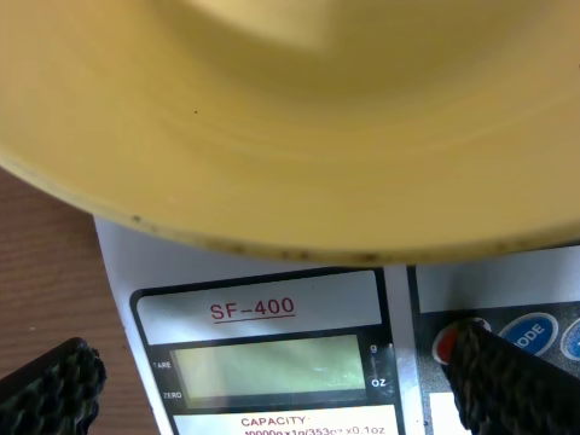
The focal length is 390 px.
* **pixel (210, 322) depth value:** 104 mm
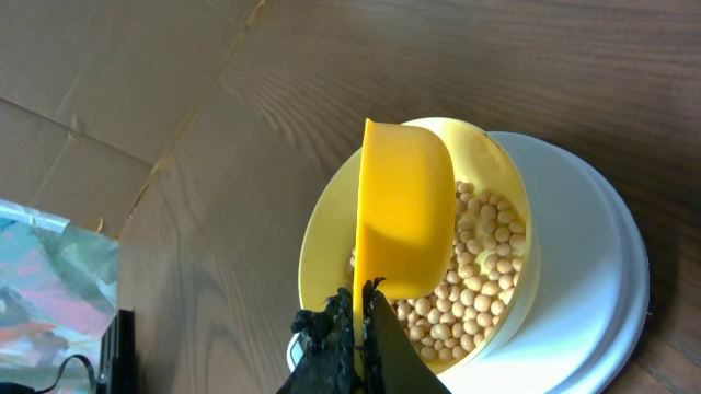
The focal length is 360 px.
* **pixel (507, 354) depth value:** 146 mm
